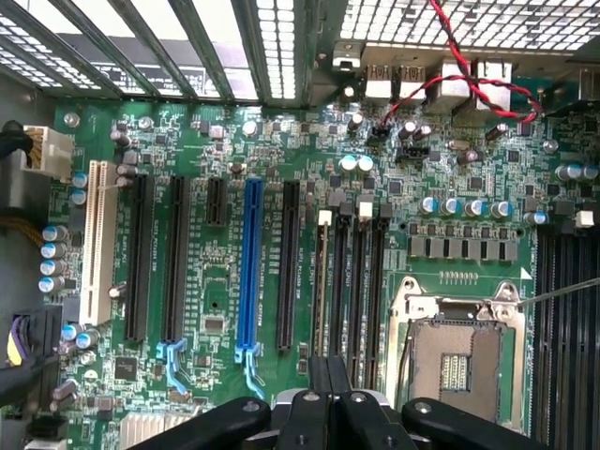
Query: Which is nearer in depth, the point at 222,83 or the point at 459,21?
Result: point at 459,21
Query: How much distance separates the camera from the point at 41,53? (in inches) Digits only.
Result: 6.2
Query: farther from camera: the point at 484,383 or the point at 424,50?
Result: point at 484,383
